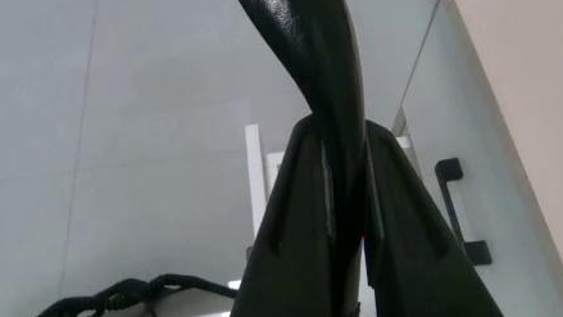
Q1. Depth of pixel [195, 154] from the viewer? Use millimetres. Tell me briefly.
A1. From the lens, pixel [195, 154] is about 1166 mm away.

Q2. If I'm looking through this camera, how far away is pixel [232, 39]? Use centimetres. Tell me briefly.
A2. The depth of pixel [232, 39] is 130.7 cm.

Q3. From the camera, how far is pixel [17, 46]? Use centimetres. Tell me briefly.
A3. The distance between the lens and pixel [17, 46] is 140.5 cm.

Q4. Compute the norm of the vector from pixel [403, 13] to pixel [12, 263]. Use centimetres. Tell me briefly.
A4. As the crow flies, pixel [403, 13] to pixel [12, 263] is 112.5 cm.

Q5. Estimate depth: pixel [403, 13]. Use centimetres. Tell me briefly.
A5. Looking through the camera, pixel [403, 13] is about 48.7 cm away.

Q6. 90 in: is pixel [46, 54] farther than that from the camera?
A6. No.

